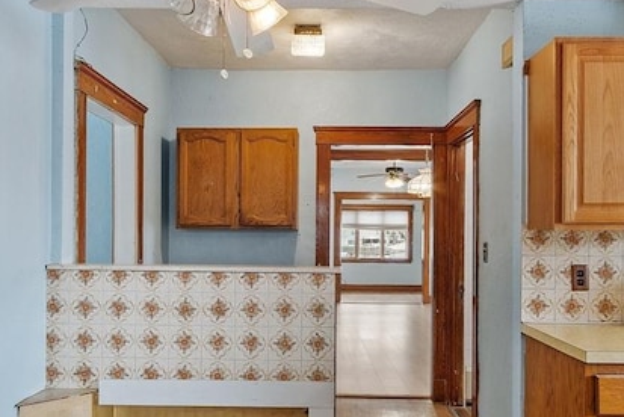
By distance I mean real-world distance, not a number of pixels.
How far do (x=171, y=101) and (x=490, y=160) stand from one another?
8.33 feet

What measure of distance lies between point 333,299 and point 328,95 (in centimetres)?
243

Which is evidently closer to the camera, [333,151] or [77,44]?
[77,44]

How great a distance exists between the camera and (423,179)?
824 cm

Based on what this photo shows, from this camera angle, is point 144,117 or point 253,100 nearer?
point 144,117

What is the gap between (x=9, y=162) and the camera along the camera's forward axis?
2.36 metres

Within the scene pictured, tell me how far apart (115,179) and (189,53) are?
3.60 feet

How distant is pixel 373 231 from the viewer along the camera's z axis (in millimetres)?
13792

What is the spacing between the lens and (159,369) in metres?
2.63

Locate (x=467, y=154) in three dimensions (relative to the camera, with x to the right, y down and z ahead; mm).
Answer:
(1197, -411, 4525)

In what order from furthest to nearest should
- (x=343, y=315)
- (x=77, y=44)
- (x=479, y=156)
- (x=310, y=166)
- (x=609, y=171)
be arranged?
(x=343, y=315), (x=310, y=166), (x=479, y=156), (x=77, y=44), (x=609, y=171)

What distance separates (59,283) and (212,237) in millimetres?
2004

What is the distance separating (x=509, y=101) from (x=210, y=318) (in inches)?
72.7

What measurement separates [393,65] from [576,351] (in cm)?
294

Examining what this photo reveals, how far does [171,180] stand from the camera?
15.1 ft

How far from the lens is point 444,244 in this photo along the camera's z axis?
4.52 m

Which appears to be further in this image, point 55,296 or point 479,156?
point 479,156

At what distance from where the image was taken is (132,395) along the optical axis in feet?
8.64

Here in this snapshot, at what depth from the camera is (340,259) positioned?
43.8ft

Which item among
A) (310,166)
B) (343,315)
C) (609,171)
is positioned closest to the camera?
(609,171)

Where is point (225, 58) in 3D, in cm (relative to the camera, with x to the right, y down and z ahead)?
(-63, -110, 434)

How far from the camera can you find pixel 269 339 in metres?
2.63

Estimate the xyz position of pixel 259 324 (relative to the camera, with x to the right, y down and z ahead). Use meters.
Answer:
(-0.24, 0.52, 2.63)
